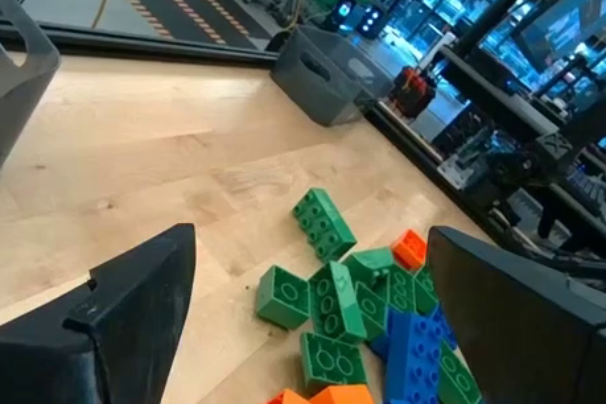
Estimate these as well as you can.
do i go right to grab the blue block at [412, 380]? yep
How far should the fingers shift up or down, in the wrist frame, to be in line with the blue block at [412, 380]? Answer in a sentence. On the wrist cam picture, the blue block at [412, 380] is away from where the fingers aim, vertically, by 183 mm down.
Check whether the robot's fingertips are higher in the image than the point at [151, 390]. Yep.
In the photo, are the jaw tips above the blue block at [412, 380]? Yep.
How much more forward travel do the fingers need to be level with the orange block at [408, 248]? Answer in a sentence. Only counting the approach direction, the orange block at [408, 248] is forward of the fingertip plane by 301 mm.
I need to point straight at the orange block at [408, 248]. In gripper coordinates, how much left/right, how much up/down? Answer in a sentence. The sideways and vertical offset from the gripper's axis to the orange block at [408, 248] is 135 mm right and 172 mm down.
